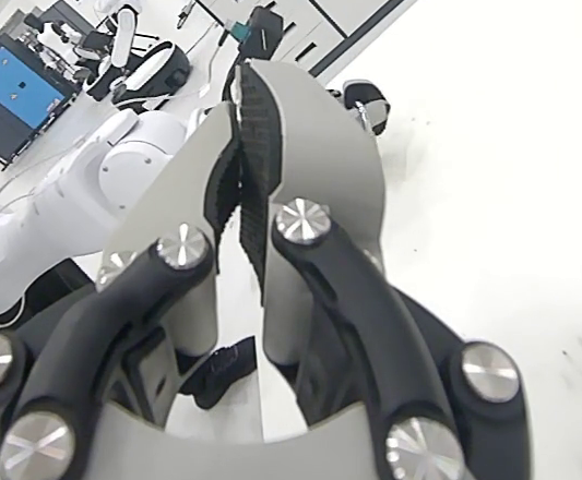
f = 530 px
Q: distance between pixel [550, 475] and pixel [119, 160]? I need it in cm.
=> 38.3 centimeters
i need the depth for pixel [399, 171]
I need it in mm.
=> 514 millimeters
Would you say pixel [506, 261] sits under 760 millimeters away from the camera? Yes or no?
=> Yes
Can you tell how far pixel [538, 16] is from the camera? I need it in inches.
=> 19.0 inches
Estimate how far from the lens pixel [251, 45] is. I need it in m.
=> 0.463 meters
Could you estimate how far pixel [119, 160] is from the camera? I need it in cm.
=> 48.1 centimeters
